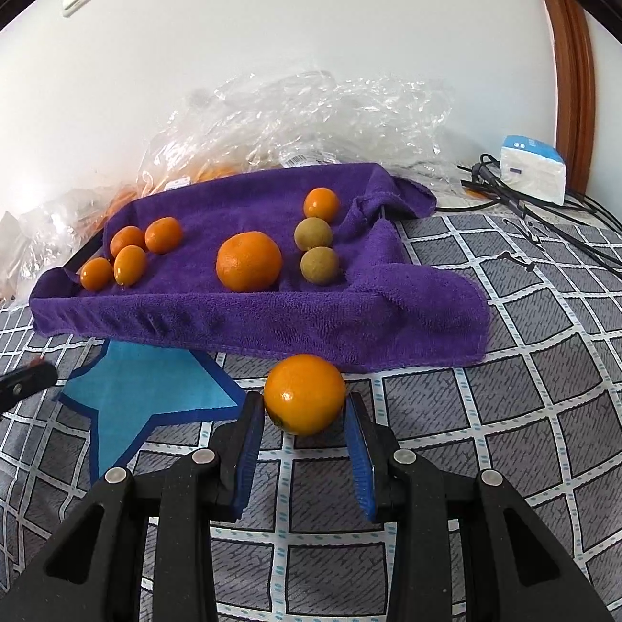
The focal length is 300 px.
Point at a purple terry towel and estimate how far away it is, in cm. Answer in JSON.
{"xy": [250, 311], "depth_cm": 14.1}
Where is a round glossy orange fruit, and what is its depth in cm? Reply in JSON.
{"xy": [304, 394], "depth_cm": 10.6}
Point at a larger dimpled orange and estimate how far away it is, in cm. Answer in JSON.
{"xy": [249, 261], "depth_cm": 17.0}
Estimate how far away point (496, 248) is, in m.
0.18
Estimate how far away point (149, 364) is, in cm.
17.1
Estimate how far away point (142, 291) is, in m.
0.22
